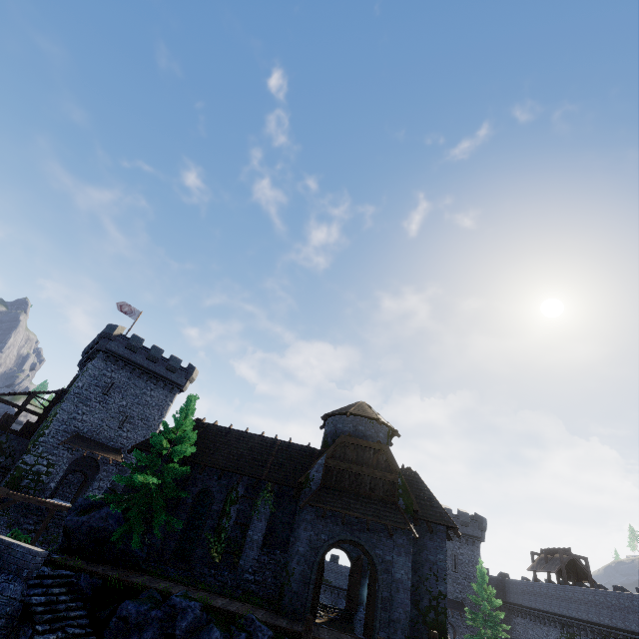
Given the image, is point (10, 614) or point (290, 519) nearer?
point (10, 614)

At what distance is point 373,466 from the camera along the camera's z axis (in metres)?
19.4

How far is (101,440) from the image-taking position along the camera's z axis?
1304 inches

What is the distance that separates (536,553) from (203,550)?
1786 inches

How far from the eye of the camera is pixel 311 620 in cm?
1325

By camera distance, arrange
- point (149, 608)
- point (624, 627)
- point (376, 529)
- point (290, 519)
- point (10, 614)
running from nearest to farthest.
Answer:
point (10, 614) < point (149, 608) < point (376, 529) < point (290, 519) < point (624, 627)

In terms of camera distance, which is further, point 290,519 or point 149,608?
point 290,519

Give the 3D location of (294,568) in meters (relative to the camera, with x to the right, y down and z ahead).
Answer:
(-1.31, 12.78, 16.39)

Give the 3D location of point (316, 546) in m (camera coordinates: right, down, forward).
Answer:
(-0.19, 12.07, 16.98)

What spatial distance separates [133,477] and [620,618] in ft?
137

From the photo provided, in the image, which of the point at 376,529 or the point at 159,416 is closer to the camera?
the point at 376,529

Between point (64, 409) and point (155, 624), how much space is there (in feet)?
90.4

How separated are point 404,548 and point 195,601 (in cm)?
1045

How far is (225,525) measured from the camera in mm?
19719

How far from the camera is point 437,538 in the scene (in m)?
19.8

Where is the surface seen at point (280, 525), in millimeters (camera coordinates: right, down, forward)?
(-2473, 12926, 20031)

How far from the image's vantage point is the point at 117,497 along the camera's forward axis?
58.2ft

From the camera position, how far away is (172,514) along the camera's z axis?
20.1 metres

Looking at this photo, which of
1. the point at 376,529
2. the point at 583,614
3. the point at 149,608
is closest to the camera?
the point at 149,608

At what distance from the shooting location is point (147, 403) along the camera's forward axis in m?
37.2

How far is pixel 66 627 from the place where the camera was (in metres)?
11.2

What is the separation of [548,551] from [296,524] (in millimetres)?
41017

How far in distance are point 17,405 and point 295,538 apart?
32.5 metres
